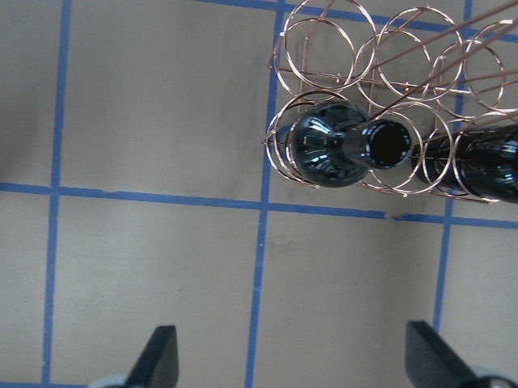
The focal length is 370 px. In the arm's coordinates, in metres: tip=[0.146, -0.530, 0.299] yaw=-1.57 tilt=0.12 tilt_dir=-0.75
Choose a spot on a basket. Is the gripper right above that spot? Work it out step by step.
Basket: at (324, 76)
Where the gripper would land: (251, 240)
Offset right in the image ≈ 0.089 m
Offset up in the image ≈ 0.199 m
Image right, in the arm's axes = (cos(yaw), sin(yaw)) = (cos(-1.57), sin(-1.57)) = (0.001, -1.000)
Image up, in the arm's axes = (-sin(yaw), cos(yaw)) = (1.000, 0.001)
Move = offset right · image right + offset up · image up = 0.089 · (0.001, -1.000) + 0.199 · (1.000, 0.001) = (0.199, -0.089) m
Target = tip + move = (0.146, -0.530) + (0.199, -0.089) = (0.345, -0.619) m
Distance to move = √(0.199² + (-0.089)²) = 0.218 m
Lined up (within 0.02 m)? 0.218 ≥ 0.02, so no
